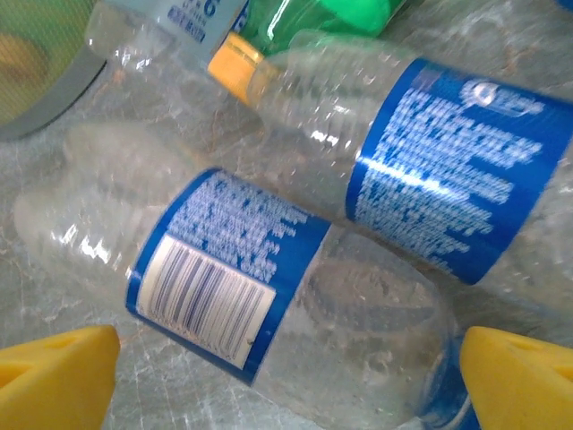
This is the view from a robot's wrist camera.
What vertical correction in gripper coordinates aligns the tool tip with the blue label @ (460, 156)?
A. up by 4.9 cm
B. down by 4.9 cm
A
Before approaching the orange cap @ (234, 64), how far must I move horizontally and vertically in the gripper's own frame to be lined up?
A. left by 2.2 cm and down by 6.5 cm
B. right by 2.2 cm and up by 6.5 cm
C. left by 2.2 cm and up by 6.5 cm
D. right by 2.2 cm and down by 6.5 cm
C
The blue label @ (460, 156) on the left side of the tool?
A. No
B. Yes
A
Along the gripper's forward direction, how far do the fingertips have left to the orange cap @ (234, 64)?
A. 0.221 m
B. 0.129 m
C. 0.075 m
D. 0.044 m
C
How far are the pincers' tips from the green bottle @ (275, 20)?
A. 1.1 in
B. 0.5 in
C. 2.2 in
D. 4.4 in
D
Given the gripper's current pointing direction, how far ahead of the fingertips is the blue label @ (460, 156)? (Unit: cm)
1.0 cm
